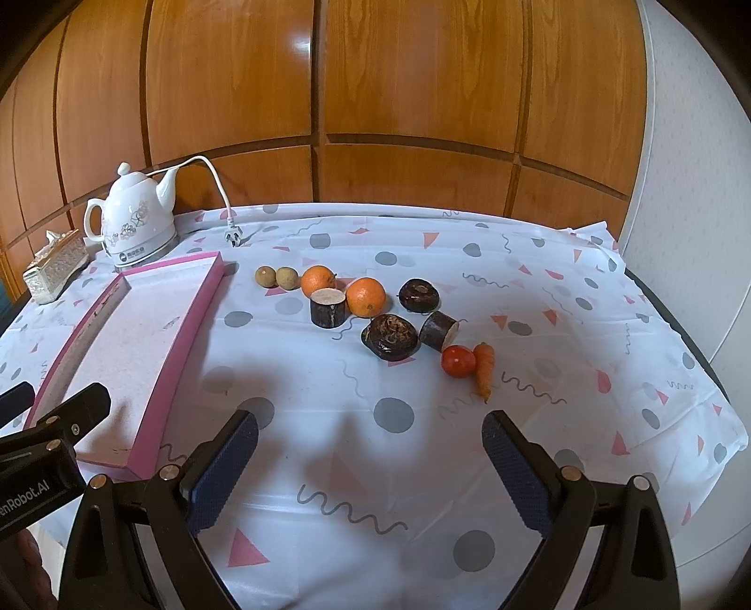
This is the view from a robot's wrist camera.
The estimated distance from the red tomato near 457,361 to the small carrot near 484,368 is one inch.
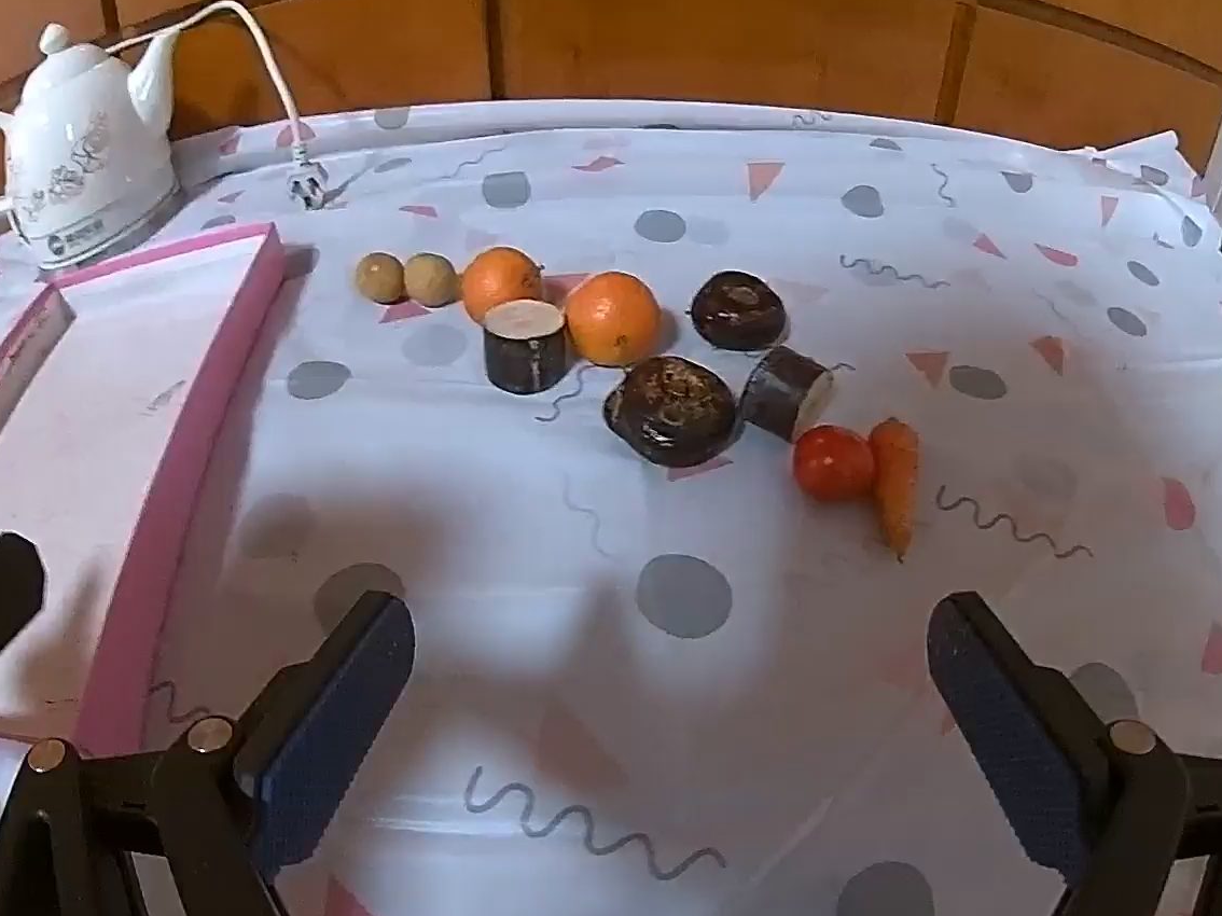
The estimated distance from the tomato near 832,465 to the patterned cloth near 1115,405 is seven inches.
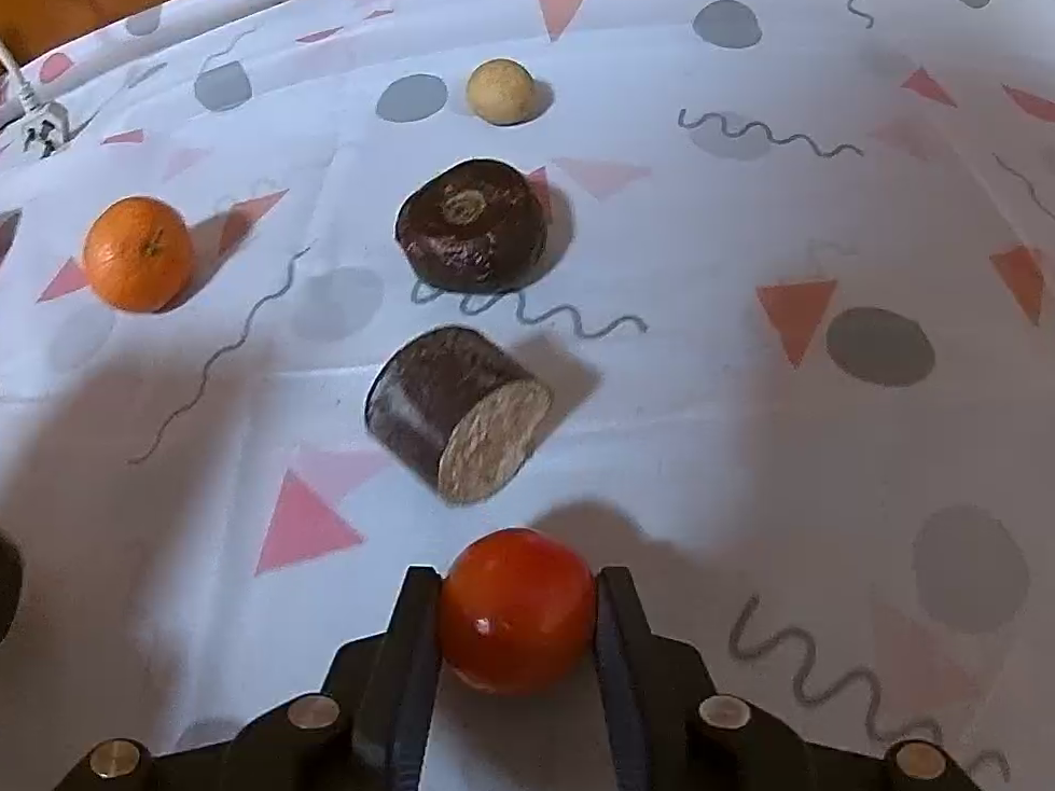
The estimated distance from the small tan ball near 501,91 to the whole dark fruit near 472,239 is three inches.
